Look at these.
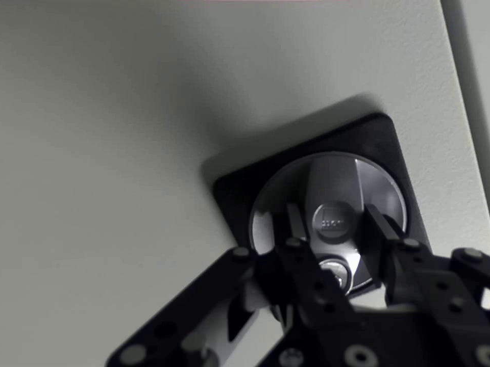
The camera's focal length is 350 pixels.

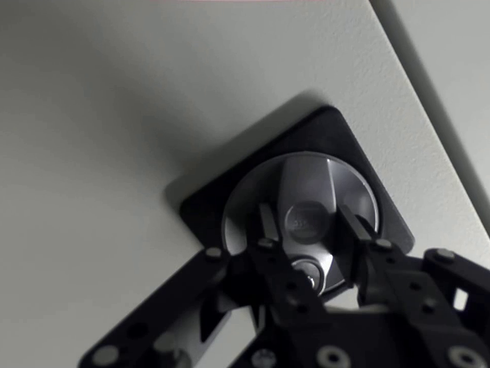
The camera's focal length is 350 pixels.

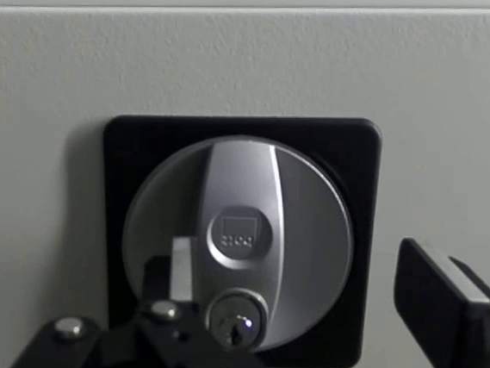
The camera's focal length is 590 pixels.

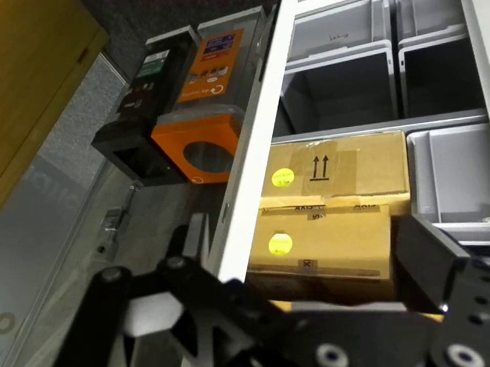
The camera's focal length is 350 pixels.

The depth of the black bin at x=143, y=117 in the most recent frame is 134.0 centimetres.
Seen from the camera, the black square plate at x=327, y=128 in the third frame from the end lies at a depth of 14.7 centimetres.
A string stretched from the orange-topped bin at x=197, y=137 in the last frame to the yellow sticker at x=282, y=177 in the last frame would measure 38.0 centimetres.
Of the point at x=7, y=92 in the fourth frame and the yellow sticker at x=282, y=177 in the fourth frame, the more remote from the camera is the point at x=7, y=92 in the fourth frame.
